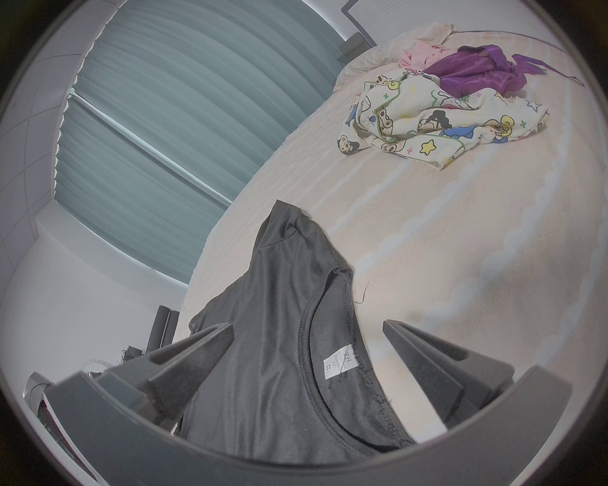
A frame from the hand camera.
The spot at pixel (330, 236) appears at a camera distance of 218 millimeters.
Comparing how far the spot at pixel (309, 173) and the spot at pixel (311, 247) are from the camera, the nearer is the spot at pixel (311, 247).
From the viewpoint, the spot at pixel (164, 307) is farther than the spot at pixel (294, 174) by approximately 1214 millimeters.
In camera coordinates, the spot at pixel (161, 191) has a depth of 1268 millimeters.
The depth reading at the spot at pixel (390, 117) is 179 millimeters.
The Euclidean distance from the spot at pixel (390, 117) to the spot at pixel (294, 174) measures 310 millimeters.
